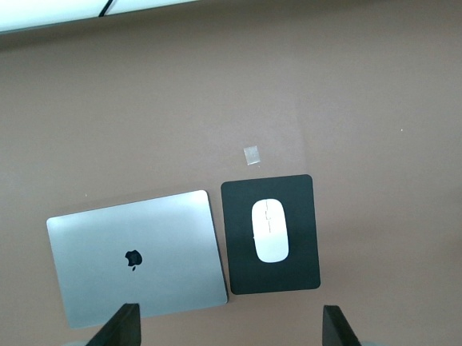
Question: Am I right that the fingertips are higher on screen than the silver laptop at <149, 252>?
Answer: no

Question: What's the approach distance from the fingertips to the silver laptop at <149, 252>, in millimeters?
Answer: 389 mm

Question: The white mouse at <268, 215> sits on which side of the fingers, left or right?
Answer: right

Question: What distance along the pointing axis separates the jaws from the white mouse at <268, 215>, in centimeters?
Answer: 38.0 cm

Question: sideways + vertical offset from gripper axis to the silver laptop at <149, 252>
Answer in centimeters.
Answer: 17.6 cm to the left and 7.5 cm down

